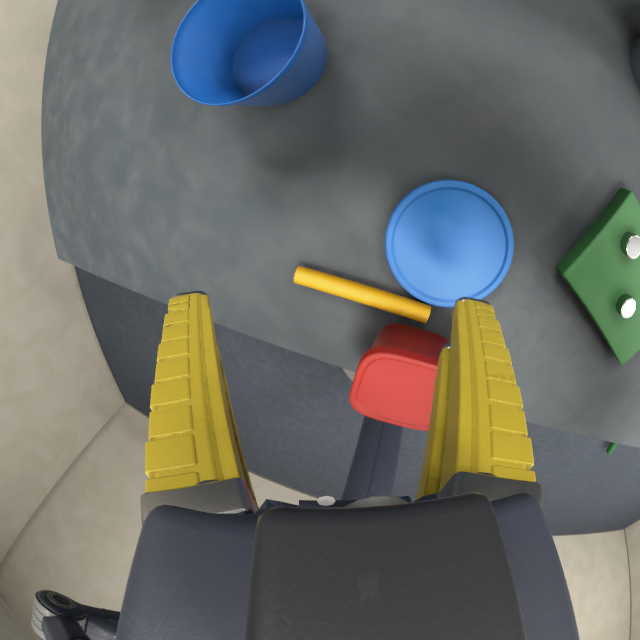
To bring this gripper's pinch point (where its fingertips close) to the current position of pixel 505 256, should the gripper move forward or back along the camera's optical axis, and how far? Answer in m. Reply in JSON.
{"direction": "forward", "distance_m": 0.040}

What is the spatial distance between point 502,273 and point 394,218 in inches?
3.83

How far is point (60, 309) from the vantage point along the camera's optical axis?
1.800 metres

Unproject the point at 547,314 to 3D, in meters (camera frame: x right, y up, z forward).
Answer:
(0.206, 0.005, 0.202)

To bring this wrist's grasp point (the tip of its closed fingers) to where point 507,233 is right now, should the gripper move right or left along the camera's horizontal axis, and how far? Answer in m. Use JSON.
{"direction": "right", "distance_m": 0.134}

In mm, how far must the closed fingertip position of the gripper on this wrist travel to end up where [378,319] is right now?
125

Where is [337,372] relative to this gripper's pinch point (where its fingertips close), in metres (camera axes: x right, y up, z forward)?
(0.086, -0.274, 1.350)

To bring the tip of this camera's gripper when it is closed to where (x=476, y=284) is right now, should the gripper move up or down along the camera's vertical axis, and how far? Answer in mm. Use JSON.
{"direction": "up", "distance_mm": 33}

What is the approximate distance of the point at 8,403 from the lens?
1299mm

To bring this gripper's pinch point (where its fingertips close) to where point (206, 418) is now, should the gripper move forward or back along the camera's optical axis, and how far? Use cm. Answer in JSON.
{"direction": "back", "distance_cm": 7.7}

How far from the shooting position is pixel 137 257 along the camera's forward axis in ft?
1.043

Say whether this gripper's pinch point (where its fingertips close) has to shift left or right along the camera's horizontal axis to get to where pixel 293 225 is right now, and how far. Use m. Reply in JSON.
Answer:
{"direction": "left", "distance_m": 0.030}

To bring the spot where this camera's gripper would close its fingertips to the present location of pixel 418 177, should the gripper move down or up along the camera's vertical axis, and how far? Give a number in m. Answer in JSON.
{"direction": "up", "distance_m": 0.110}

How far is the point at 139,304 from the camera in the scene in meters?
1.754

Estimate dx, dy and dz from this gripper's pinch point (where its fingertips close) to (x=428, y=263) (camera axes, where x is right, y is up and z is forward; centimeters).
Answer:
(7.9, 4.9, 6.6)

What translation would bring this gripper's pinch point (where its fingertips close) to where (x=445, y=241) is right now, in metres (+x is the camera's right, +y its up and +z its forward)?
(0.089, 0.064, 0.052)

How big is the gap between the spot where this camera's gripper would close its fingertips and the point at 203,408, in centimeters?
8.7

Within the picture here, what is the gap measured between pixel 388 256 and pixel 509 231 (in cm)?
9.9

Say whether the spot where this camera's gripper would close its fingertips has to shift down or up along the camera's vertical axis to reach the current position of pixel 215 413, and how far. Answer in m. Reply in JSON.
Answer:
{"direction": "down", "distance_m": 0.021}

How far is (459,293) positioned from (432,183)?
0.301ft
